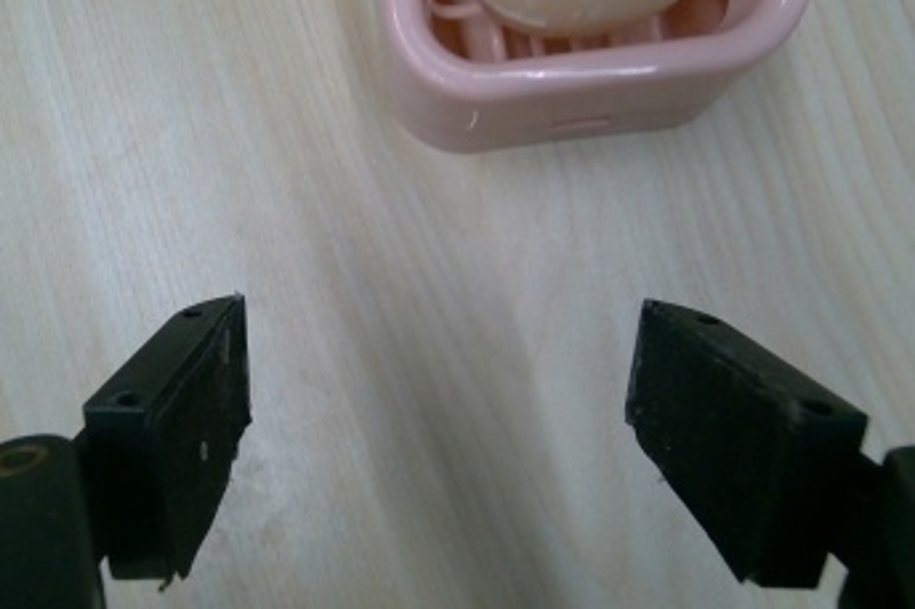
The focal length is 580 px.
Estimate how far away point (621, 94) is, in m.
0.119
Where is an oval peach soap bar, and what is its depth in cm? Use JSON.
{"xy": [554, 3], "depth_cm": 11.1}
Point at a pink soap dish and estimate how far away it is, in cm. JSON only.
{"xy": [498, 89], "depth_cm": 11.3}
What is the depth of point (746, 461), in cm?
6.9
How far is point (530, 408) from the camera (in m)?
0.143
